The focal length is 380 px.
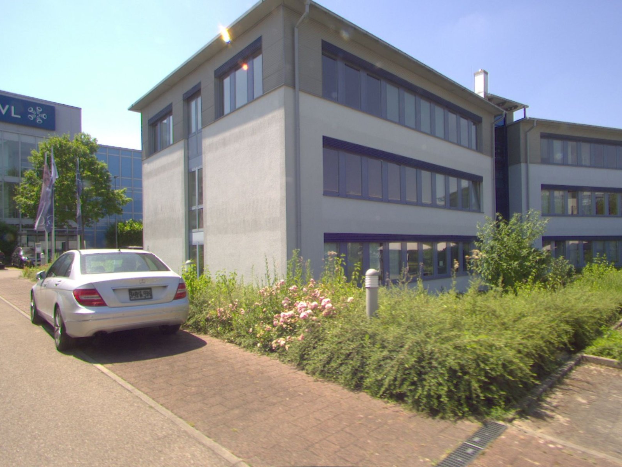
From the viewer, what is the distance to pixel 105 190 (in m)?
30.9

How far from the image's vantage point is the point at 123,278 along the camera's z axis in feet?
17.8

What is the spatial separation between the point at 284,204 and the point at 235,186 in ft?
10.3

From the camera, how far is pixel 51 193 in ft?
64.1

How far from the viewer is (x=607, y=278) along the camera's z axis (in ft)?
36.9

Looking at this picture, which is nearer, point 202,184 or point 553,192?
point 202,184

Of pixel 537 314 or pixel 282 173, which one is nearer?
pixel 537 314

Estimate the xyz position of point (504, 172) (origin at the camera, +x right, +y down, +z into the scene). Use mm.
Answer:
(12634, -3789, 24631)

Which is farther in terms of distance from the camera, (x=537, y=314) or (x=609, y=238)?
(x=609, y=238)

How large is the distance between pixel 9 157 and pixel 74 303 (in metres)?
40.3

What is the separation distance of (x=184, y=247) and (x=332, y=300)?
45.1 ft

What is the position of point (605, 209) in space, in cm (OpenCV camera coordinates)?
(2033, -160, 2583)

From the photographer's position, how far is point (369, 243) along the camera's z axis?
1472cm

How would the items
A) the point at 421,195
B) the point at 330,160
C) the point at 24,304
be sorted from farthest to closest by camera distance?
1. the point at 421,195
2. the point at 330,160
3. the point at 24,304

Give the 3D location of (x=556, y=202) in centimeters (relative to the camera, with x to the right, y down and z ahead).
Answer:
(1611, -197, 2461)

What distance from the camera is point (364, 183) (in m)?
14.7

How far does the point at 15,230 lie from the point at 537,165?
3992cm

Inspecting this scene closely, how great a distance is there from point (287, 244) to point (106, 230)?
35.1 m

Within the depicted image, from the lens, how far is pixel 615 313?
8346 mm

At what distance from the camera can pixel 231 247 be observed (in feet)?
47.9

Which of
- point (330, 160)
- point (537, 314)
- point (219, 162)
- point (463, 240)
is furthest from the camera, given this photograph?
point (463, 240)

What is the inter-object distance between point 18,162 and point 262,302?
1712 inches

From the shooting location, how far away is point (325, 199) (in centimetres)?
1305
